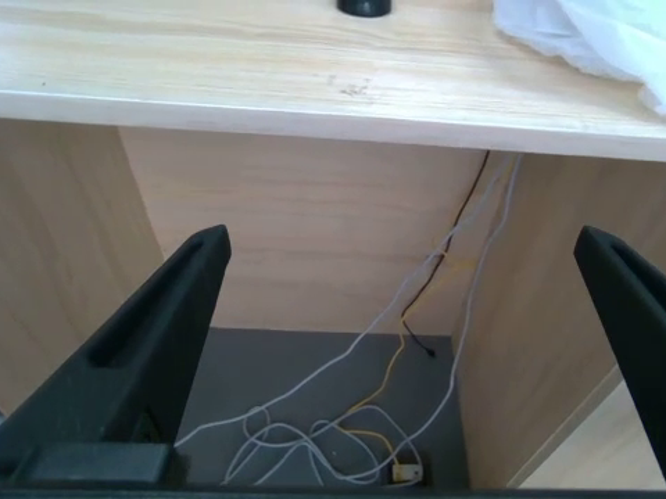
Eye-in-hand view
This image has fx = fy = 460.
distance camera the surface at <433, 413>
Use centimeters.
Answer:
108.4 cm
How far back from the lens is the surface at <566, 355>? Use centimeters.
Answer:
61.3 cm
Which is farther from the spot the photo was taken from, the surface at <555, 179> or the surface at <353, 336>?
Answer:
the surface at <353, 336>
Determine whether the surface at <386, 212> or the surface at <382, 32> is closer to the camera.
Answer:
the surface at <382, 32>
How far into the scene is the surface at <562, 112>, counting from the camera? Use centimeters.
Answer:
29.7 cm
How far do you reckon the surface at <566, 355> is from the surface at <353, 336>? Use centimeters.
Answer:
67.2 cm
